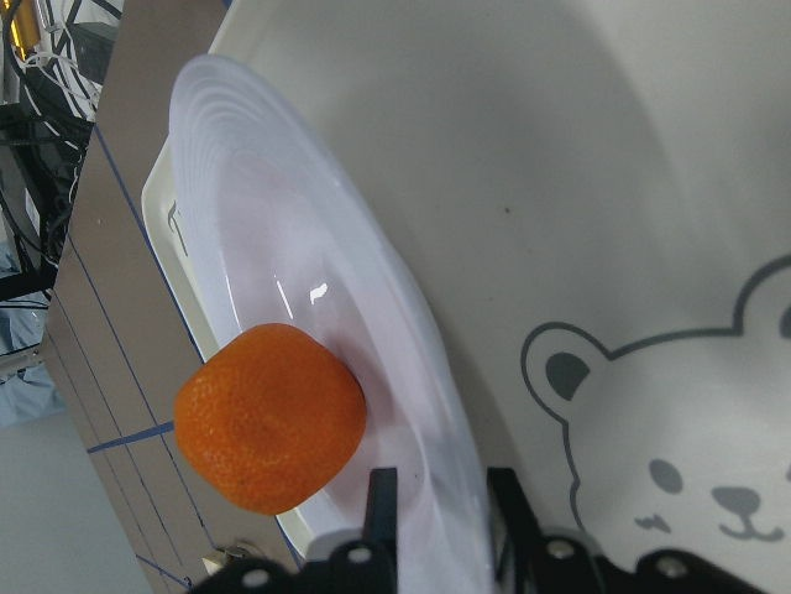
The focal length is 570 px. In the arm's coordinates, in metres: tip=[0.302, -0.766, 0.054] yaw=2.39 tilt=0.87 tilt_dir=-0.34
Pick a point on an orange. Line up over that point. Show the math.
Orange: pixel (270, 415)
Spot straight below the gripper: (453, 494)
Offset right in the picture ≈ -0.067 m
Offset up in the picture ≈ 0.003 m
Picture right, in the arm's axes = (cos(yaw), sin(yaw)) = (cos(2.39), sin(2.39)) = (-0.731, 0.683)
Picture up, in the arm's axes = (-sin(yaw), cos(yaw)) = (-0.683, -0.731)
Move = offset right * picture right + offset up * picture up = -0.067 * (-0.731, 0.683) + 0.003 * (-0.683, -0.731) = (0.047, -0.048) m
Goal = tip + move = (0.302, -0.766) + (0.047, -0.048) = (0.349, -0.814) m
Distance to move = sqrt(0.047^2 + (-0.048)^2) = 0.067 m
Lined up to begin with (within 0.02 m)? 0.067 >= 0.02, so no
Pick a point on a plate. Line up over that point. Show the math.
Plate: pixel (287, 246)
Spot straight below the gripper: (453, 494)
Offset right in the picture ≈ -0.105 m
Offset up in the picture ≈ 0.045 m
Picture right, in the arm's axes = (cos(yaw), sin(yaw)) = (cos(2.39), sin(2.39)) = (-0.731, 0.683)
Picture up, in the arm's axes = (-sin(yaw), cos(yaw)) = (-0.683, -0.731)
Move = offset right * picture right + offset up * picture up = -0.105 * (-0.731, 0.683) + 0.045 * (-0.683, -0.731) = (0.046, -0.105) m
Goal = tip + move = (0.302, -0.766) + (0.046, -0.105) = (0.348, -0.871) m
Distance to move = sqrt(0.046^2 + (-0.105)^2) = 0.115 m
Lined up to begin with (within 0.02 m)? 0.115 >= 0.02, so no
